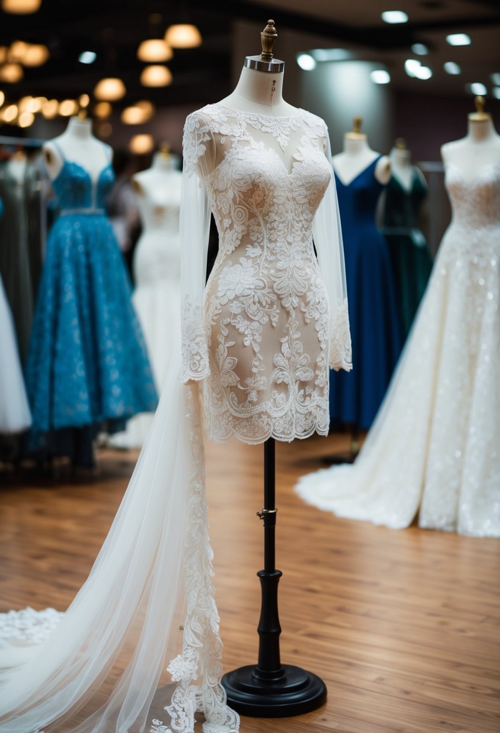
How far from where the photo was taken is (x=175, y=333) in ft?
21.1

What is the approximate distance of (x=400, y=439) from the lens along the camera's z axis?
15.8 feet

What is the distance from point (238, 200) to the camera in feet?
8.15

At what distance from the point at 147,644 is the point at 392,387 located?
2773mm

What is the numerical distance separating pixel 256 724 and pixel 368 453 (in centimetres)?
269

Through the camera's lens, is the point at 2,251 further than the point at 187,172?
Yes

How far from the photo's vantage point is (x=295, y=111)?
2646 millimetres

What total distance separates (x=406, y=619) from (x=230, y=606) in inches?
23.9

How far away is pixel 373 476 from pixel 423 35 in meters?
3.41

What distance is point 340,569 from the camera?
389 cm

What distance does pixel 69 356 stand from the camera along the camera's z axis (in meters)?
5.29

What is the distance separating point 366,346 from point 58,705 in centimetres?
358

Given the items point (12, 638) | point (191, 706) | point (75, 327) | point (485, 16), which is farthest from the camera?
point (485, 16)

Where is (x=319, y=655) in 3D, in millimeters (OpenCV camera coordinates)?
(214, 884, 3021)

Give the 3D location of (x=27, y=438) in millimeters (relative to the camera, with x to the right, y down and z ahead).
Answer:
(-1228, 398, 5449)

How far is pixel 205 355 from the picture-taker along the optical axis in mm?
2422

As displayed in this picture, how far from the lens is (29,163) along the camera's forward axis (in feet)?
18.9

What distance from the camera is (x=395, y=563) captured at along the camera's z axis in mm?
3951

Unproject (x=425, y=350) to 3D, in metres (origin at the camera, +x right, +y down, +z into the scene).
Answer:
(0.85, -0.08, 4.78)

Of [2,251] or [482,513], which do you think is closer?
[482,513]

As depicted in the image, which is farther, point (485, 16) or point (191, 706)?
point (485, 16)

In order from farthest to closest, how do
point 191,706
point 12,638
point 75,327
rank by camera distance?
point 75,327, point 12,638, point 191,706

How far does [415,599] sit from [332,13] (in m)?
4.58
